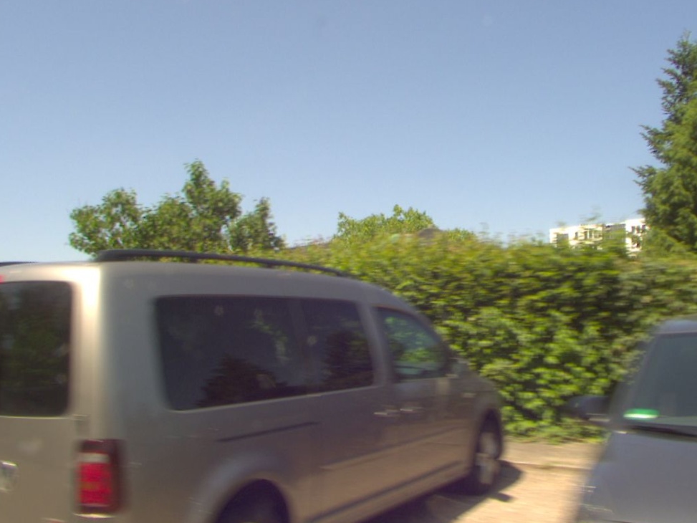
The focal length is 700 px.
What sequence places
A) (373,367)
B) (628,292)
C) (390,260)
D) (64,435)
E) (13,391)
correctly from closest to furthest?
(64,435)
(13,391)
(373,367)
(628,292)
(390,260)

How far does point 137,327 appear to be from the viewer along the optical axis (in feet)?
10.3

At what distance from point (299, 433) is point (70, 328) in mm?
1348

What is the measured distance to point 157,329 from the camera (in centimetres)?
320

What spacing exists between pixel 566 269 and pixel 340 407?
201 inches

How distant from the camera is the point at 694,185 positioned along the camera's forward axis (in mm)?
22945

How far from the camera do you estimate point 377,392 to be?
14.7 ft

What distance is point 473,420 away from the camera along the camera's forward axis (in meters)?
5.55

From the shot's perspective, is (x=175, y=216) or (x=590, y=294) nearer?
(x=590, y=294)

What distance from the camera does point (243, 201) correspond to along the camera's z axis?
1453cm

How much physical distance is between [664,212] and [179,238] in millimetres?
16935

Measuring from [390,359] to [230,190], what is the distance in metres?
11.0

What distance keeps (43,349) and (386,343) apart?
7.67 feet

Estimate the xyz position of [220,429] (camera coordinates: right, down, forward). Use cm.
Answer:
(-62, 78, 335)

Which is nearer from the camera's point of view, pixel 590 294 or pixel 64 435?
pixel 64 435

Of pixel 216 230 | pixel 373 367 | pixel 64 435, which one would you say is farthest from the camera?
pixel 216 230

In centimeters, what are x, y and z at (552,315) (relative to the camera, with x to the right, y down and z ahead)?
(246, 63, 834)

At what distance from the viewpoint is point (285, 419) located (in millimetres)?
3727

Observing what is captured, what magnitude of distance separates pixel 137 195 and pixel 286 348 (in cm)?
1235

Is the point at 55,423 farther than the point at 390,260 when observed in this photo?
No

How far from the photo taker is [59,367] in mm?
2974

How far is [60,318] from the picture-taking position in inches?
121

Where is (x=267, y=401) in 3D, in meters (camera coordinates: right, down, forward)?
(-0.42, 0.70, 3.63)
